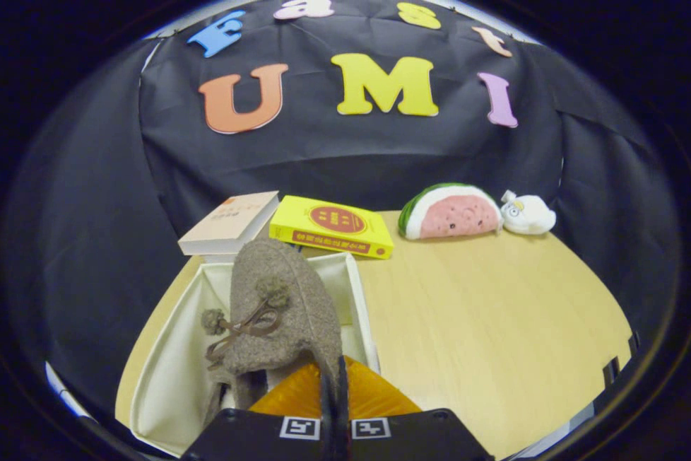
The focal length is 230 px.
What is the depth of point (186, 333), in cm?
18.9
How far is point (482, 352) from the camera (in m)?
0.264
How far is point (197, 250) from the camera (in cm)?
41.2
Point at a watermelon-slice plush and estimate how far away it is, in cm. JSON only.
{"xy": [453, 211], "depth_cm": 49.1}
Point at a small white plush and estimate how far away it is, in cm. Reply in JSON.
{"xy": [529, 218], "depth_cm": 47.9}
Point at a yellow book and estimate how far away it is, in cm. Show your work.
Pixel: (325, 225)
Endpoints: (273, 216), (390, 236)
Apparent span = sqrt((390 - 273)^2 + (236 - 216)^2) = 119 px
Physical span: about 25.7 cm
Distance = focal length * physical span / apparent span = 230 * 25.7 / 119 = 49.7 cm
